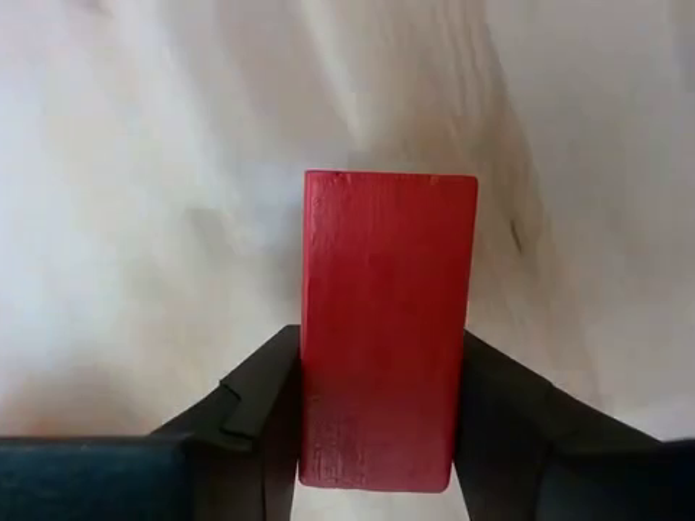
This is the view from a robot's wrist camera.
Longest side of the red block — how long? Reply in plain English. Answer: The longest visible dimension of the red block is 0.058 meters.
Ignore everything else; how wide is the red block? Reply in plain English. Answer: The red block is approximately 0.028 meters in width.
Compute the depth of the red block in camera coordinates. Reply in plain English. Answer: From where the picture was taken, the red block is about 0.079 meters away.
